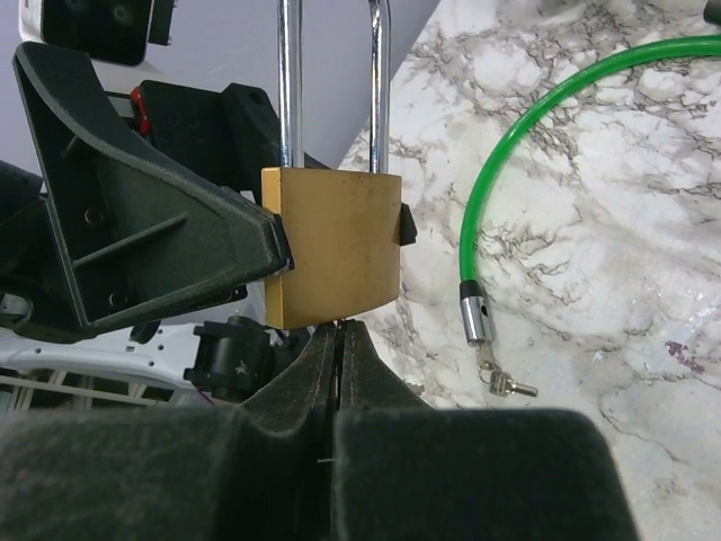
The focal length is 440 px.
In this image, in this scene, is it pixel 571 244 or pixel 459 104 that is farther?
pixel 459 104

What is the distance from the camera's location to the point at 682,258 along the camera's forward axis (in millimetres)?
286

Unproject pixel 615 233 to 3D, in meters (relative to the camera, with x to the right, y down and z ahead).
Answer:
(0.187, -0.030, 0.325)

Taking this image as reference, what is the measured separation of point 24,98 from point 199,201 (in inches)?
3.13

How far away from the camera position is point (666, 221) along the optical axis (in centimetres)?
30.1

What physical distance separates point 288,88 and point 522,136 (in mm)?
361

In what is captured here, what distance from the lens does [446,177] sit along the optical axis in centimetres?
48.8

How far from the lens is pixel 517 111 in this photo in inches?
17.27

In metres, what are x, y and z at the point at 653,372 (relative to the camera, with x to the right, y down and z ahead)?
(0.185, 0.063, 0.278)

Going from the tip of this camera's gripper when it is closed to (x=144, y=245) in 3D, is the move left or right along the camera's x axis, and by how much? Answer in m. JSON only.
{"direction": "left", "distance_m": 0.065}

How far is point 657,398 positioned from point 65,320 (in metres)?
0.364

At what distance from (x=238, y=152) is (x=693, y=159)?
301 millimetres

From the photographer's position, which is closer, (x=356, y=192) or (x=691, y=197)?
(x=356, y=192)

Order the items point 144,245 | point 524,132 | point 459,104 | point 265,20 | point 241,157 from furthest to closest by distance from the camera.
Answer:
point 265,20, point 459,104, point 524,132, point 241,157, point 144,245

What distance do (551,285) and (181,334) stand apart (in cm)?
36.3

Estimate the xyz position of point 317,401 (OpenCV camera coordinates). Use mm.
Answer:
(-8, 23, 80)

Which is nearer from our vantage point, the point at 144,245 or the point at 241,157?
the point at 144,245

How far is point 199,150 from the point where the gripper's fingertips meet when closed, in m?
0.113

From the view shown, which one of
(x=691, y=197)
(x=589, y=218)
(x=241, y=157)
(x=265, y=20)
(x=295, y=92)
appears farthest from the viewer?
(x=265, y=20)

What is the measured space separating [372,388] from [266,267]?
0.146 feet

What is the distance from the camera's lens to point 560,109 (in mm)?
399

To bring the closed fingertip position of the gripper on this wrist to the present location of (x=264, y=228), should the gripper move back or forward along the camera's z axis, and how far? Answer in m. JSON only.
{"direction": "back", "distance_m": 0.037}

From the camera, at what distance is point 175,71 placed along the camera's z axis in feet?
1.910

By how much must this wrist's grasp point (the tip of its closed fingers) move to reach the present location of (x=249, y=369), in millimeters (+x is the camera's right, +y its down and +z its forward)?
(-114, 81, 314)

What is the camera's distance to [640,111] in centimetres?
34.1

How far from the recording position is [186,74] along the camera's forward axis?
58.9cm

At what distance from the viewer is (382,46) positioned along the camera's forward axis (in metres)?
0.144
